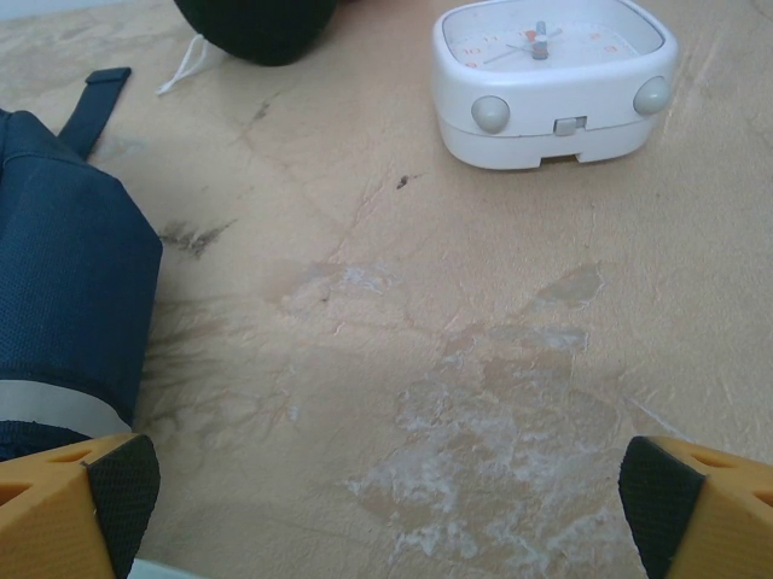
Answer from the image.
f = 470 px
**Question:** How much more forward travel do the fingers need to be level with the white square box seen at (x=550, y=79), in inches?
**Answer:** about 4.7 inches

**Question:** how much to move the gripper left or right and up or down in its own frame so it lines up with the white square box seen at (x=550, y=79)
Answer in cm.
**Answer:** right: 5.7 centimetres, up: 6.7 centimetres

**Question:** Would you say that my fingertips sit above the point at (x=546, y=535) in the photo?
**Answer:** yes

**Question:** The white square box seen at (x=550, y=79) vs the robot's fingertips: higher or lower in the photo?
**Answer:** higher

